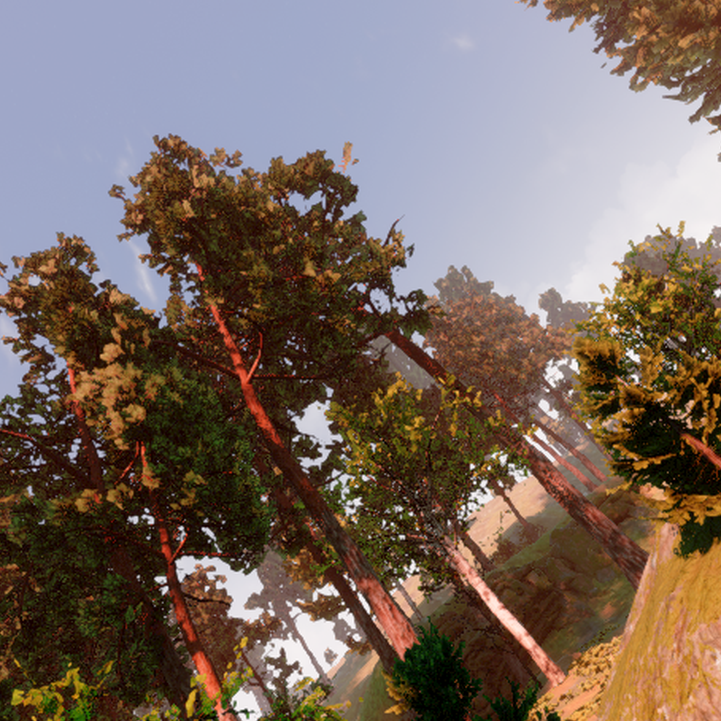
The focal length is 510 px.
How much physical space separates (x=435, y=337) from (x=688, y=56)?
38.2 metres

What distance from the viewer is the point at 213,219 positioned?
33.3 metres

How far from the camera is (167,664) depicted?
17.5m

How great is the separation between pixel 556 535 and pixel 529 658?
1109 centimetres

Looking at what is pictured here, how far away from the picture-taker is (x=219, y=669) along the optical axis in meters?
48.8

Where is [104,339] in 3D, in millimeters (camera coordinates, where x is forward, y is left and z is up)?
(24948, 12440, 944)

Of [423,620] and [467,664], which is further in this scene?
[423,620]

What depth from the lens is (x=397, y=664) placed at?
4.41 m

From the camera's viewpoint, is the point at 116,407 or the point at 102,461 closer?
the point at 116,407

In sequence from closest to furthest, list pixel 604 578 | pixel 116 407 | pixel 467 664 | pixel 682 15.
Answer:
pixel 116 407 < pixel 467 664 < pixel 604 578 < pixel 682 15

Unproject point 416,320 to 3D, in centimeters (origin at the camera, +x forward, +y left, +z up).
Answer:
(3335, -368, 252)

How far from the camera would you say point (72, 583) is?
2138 cm

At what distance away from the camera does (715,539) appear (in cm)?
835

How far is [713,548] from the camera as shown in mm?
8151

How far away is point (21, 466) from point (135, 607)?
11.3 meters

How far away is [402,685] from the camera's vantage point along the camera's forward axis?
434 centimetres

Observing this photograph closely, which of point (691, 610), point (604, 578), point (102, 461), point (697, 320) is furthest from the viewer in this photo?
point (604, 578)

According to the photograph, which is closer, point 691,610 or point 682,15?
point 691,610

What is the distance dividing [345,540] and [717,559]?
14.9 meters

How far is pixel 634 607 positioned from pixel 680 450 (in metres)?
4.52

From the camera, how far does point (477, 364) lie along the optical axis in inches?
2554

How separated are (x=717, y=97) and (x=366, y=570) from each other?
68.2 meters

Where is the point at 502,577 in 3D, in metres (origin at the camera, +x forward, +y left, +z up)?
(36.55, -10.55, -16.19)
